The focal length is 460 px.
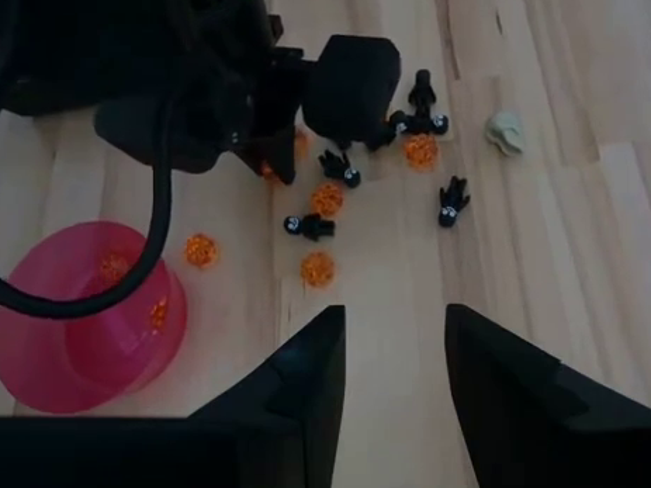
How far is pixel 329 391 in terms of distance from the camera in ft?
0.26

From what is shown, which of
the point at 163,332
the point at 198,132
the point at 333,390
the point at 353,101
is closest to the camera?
the point at 333,390

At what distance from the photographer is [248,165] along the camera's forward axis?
12.73 inches

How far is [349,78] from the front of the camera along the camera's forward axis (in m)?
0.24

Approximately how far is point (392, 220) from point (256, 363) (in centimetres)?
13.3

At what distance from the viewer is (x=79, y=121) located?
39.7 cm

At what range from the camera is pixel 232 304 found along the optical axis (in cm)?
32.0

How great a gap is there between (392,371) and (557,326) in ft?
0.35

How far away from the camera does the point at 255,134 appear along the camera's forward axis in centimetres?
27.5

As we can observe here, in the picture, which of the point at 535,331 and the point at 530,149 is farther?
the point at 530,149

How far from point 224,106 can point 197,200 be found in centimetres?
15.9

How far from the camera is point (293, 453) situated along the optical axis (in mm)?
55

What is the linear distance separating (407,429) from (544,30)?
314 millimetres

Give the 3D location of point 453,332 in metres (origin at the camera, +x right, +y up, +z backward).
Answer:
(0.027, -0.019, -0.097)

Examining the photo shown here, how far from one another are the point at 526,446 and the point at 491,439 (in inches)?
0.50

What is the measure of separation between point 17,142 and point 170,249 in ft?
0.60

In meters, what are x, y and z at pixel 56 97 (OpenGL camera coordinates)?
(-0.219, 0.119, -0.385)

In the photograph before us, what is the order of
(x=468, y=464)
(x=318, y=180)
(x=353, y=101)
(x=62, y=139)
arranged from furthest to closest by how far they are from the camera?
(x=62, y=139), (x=318, y=180), (x=468, y=464), (x=353, y=101)

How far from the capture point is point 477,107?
0.34 meters

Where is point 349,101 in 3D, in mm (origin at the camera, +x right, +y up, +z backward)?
(12, 71, -233)

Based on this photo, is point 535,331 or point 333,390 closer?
point 333,390

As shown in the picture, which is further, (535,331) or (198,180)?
(198,180)

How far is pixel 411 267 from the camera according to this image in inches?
12.08
